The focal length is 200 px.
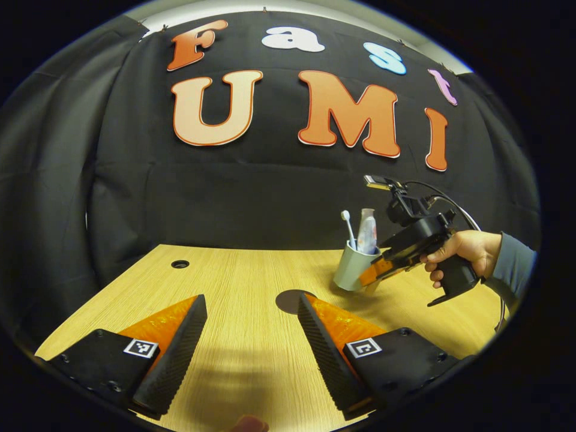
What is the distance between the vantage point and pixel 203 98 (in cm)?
49.6

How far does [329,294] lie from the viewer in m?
0.47

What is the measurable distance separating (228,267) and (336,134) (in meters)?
0.62

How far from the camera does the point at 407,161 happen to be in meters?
0.65

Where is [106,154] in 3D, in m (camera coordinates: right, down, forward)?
(-0.622, -0.263, 0.413)

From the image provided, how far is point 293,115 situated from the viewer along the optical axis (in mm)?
556

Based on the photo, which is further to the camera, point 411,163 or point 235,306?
point 411,163

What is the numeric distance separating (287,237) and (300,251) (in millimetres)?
91

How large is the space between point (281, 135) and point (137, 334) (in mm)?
639

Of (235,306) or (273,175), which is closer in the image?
(235,306)

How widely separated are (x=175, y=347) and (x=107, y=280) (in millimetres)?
780

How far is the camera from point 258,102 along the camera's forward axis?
0.53 metres

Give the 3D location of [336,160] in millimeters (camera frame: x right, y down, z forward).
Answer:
(174, -215, 624)

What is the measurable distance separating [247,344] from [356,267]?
0.28 meters

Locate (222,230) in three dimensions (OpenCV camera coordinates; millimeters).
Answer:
(-234, 60, 662)

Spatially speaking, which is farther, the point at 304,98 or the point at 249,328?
the point at 304,98

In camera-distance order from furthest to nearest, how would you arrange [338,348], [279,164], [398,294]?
[279,164] → [398,294] → [338,348]

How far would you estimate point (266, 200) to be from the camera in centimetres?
64.5

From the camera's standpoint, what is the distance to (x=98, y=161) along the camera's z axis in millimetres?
395

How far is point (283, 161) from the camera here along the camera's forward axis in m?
0.60

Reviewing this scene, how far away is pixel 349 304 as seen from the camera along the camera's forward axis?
42.6 cm

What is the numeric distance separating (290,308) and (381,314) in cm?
23.7

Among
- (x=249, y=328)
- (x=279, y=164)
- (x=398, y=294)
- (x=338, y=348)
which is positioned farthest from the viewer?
(x=279, y=164)
